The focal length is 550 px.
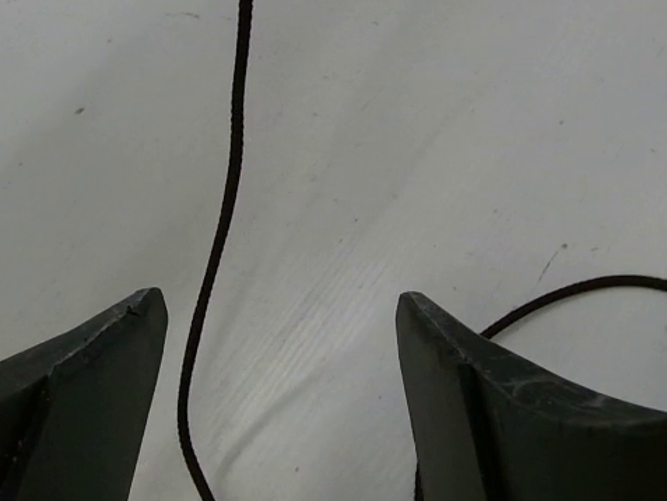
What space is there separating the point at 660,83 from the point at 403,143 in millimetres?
131

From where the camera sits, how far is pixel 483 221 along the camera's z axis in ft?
0.880

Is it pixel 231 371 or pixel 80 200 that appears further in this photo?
pixel 80 200

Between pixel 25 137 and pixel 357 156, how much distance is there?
9.86 inches

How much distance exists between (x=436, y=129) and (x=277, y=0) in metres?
0.177

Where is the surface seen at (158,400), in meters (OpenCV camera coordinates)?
(-0.083, 0.072, 0.258)

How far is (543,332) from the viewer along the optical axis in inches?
9.29

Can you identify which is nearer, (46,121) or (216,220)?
(216,220)

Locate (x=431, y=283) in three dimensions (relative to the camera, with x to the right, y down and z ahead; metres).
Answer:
(0.045, 0.015, 0.258)

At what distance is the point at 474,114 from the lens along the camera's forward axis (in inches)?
11.88

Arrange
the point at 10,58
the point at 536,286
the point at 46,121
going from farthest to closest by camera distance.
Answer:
the point at 10,58
the point at 46,121
the point at 536,286

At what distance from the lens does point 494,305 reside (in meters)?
0.246

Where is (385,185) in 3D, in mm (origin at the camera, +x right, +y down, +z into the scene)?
(27, -34, 291)

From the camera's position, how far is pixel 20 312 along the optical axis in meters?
0.303

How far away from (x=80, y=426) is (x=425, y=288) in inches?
7.32

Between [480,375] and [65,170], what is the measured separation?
1.123 feet

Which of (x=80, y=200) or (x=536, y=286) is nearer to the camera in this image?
(x=536, y=286)

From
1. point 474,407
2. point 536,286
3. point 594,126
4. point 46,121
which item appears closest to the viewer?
point 474,407

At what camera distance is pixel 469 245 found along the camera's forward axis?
26.3 centimetres

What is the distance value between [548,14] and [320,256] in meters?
0.200

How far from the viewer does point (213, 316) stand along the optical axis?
27.4cm

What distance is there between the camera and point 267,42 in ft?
1.220

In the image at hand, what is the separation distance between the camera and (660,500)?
0.156 feet
